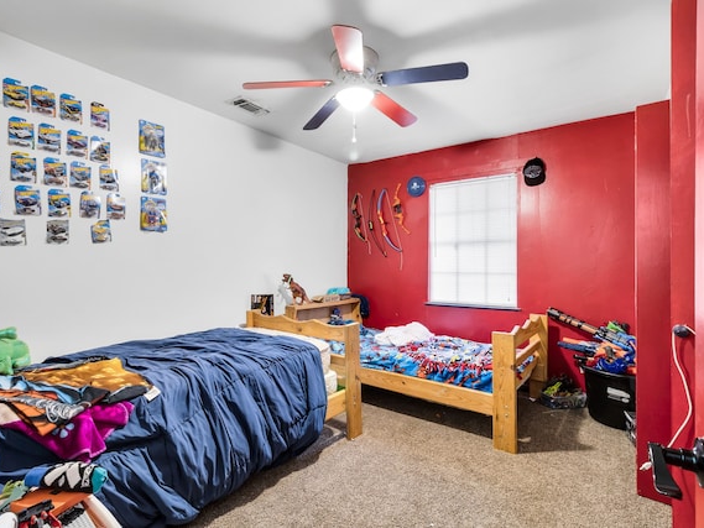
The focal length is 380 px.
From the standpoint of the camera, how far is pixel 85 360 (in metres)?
1.91

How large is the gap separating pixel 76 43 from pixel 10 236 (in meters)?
1.15

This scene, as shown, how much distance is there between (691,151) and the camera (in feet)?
3.89

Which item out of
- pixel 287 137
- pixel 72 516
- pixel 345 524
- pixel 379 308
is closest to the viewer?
pixel 72 516

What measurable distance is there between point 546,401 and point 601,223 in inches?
60.1

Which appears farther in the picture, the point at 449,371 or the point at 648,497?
the point at 449,371

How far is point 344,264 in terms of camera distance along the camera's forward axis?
179 inches

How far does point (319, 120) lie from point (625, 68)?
1927 mm

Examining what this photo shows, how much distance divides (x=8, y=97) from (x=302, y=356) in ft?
7.15

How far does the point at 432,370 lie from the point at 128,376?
1950 millimetres

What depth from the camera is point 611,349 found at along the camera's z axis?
8.78 feet

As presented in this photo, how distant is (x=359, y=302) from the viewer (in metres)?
4.35

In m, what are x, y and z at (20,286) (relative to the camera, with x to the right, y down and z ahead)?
(-1.85, 0.12, 2.05)

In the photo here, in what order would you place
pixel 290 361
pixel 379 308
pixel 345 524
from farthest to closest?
pixel 379 308 → pixel 290 361 → pixel 345 524

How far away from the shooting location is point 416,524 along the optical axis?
1693 mm

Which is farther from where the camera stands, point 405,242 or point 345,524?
point 405,242

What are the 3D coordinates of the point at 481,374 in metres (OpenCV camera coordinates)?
(0.88, 0.75, 2.59)

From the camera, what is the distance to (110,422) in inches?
56.3

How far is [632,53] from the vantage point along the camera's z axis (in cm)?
221

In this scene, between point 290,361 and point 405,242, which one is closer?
point 290,361

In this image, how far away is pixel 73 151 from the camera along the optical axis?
89.5 inches

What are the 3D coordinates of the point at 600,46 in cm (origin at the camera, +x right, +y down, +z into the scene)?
(139, -122, 214)

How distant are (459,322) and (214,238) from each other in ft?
8.12
